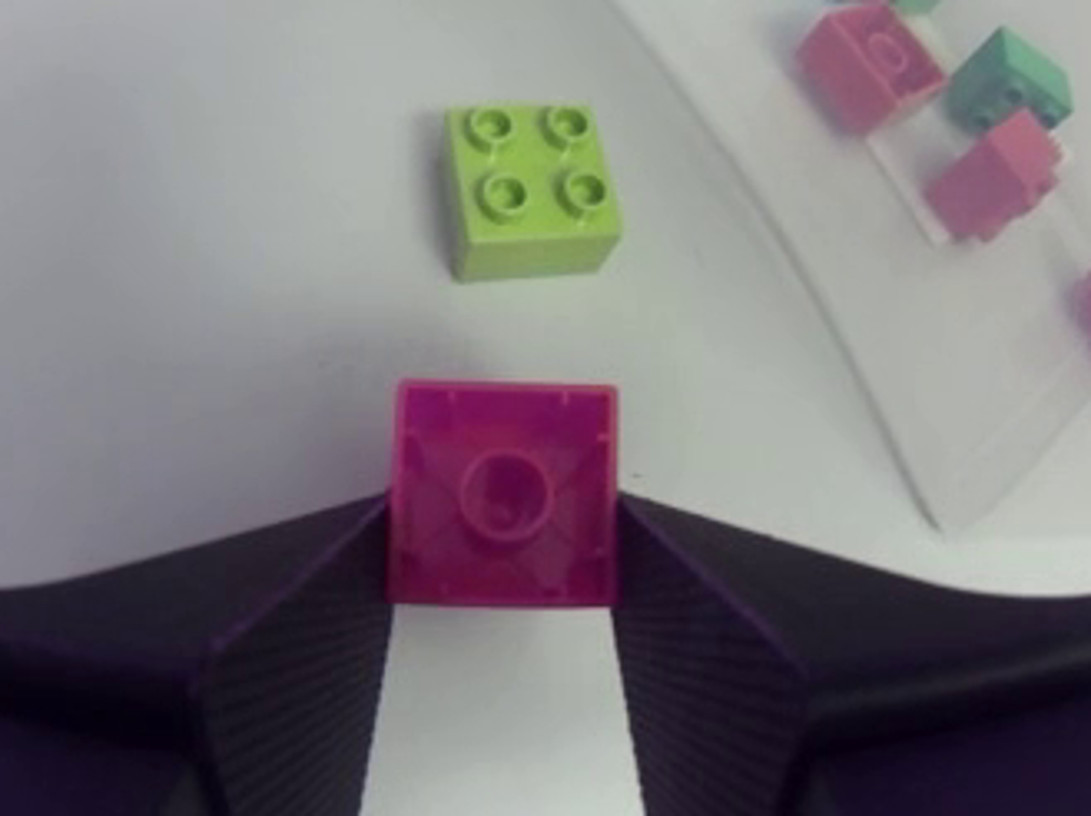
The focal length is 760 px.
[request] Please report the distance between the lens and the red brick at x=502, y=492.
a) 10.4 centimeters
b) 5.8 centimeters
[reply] a
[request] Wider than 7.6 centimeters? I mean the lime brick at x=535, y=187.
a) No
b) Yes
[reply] a
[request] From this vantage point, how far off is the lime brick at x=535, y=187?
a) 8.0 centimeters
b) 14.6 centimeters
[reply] b
